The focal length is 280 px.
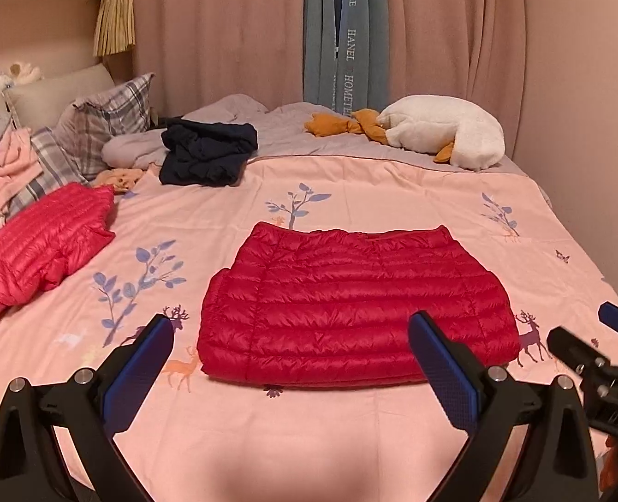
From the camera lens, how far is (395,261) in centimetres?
39.9

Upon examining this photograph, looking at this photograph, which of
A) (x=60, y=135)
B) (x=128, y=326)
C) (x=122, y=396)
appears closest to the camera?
(x=122, y=396)

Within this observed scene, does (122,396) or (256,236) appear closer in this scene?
(122,396)

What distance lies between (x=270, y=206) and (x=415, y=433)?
22.49 inches

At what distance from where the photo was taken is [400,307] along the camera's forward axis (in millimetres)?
330

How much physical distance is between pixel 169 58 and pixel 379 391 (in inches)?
67.28

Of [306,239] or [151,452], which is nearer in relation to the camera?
[151,452]

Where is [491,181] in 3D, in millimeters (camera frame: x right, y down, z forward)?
(600, -216, 767)

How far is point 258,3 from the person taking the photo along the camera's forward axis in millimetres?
992

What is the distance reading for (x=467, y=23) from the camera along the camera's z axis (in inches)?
36.90

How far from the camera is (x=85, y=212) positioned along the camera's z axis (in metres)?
0.513

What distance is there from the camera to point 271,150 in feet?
2.785

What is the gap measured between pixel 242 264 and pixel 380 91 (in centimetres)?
129.3

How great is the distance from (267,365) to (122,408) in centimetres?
24.5

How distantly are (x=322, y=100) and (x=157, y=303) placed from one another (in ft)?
4.282

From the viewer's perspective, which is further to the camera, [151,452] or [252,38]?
[252,38]

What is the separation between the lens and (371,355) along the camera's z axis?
0.971 ft

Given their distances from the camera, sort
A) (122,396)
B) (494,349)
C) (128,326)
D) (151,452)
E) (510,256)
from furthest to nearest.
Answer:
1. (510,256)
2. (128,326)
3. (494,349)
4. (151,452)
5. (122,396)

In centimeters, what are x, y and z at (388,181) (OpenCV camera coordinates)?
(23.1, -19.7, 77.8)

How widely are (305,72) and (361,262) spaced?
1240 mm

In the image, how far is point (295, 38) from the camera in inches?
43.62

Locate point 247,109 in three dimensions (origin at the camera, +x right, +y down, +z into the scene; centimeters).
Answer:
(-30.9, -72.1, 129.8)

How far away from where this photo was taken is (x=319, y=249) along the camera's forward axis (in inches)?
16.55
